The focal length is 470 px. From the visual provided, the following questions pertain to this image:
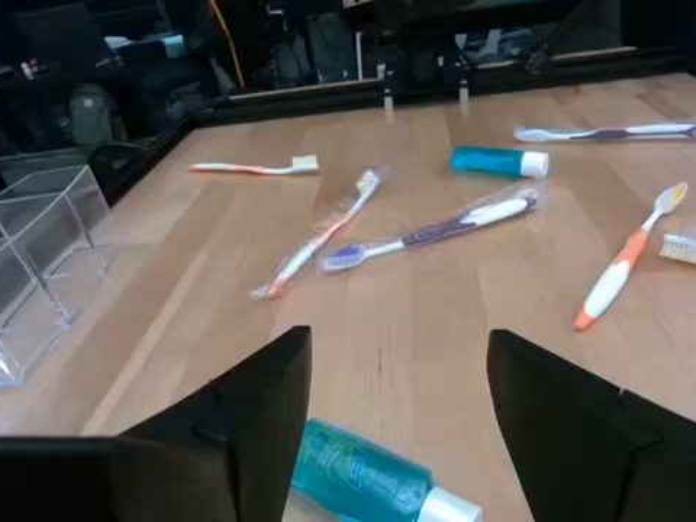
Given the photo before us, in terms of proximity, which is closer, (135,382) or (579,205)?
(135,382)

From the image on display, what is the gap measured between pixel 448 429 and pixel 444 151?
0.367 m

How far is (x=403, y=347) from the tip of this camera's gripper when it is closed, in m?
0.187

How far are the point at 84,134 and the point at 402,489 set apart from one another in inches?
154.59

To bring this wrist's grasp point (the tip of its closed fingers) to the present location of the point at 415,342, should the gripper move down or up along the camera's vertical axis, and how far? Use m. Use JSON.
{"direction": "down", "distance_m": 0.031}

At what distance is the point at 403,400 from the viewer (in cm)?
25.8

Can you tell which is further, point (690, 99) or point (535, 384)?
point (690, 99)

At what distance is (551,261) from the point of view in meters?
0.340

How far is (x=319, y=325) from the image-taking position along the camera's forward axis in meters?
0.320

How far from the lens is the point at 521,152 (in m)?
0.453

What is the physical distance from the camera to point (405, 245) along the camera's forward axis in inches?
15.13

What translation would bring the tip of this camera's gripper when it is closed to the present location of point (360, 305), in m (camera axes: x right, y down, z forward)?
(-0.003, 0.011, 0.222)

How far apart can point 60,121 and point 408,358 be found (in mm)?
4083

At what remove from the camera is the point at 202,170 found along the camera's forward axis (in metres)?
0.595

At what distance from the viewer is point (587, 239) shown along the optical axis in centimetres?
35.5

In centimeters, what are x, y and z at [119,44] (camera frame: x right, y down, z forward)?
(-106.0, -100.6, 218.6)

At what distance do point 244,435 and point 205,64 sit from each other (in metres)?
2.416

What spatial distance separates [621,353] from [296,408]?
240mm

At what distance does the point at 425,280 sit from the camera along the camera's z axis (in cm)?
34.4

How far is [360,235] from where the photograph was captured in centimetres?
40.8

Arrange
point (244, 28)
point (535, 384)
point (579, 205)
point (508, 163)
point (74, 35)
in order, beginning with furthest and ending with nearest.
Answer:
point (244, 28) → point (74, 35) → point (508, 163) → point (579, 205) → point (535, 384)

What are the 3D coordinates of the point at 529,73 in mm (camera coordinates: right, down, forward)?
(261, -270, 669)

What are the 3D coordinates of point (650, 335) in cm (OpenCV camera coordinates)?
(17.7, 4.4, 27.0)

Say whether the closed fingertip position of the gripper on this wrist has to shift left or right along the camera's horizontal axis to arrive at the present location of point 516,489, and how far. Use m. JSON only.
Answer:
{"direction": "right", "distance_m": 0.064}

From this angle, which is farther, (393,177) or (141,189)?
(141,189)

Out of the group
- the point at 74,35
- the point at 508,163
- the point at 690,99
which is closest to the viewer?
the point at 508,163

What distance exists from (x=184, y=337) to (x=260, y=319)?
54mm
